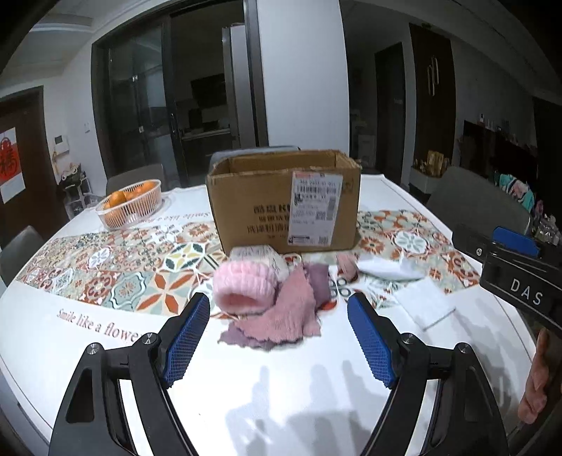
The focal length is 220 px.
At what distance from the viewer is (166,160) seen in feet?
5.293

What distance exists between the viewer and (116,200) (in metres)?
0.553

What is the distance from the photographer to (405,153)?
2.339m

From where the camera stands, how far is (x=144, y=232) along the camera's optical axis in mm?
499

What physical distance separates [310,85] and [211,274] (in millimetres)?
1436

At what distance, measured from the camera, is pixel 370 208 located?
513mm

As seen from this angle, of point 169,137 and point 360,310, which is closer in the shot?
point 360,310

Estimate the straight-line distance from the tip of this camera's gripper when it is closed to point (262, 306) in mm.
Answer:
140

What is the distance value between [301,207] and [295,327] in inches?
6.95

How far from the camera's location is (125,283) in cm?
33.4

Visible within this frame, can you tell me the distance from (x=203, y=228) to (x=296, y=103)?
4.060ft

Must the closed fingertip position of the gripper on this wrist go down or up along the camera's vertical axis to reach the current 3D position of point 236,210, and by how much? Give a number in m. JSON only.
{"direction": "up", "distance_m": 0.079}

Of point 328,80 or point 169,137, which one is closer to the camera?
point 328,80

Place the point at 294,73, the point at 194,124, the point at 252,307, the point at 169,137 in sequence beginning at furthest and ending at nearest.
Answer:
the point at 194,124 > the point at 169,137 > the point at 294,73 > the point at 252,307

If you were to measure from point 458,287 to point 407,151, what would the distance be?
8.815ft

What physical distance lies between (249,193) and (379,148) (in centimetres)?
360.4

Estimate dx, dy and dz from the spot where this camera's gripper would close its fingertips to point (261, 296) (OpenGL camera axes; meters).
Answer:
(-0.020, -0.034, -0.120)

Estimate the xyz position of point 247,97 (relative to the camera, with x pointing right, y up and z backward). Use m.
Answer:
(-0.228, 1.049, -1.350)

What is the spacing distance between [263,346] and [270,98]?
149.9cm

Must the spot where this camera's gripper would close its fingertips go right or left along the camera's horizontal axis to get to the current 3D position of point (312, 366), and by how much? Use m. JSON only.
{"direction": "right", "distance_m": 0.038}

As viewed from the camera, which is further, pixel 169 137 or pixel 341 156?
pixel 169 137

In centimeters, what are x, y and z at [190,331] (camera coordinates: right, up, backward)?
(-3.9, -4.2, -8.5)

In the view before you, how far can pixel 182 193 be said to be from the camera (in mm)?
722

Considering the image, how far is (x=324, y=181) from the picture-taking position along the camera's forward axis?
301mm

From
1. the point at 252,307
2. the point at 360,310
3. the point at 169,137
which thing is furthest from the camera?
the point at 169,137

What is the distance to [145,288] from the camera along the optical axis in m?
0.324

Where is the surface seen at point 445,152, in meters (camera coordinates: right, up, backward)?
(2.165, 1.118, -2.005)
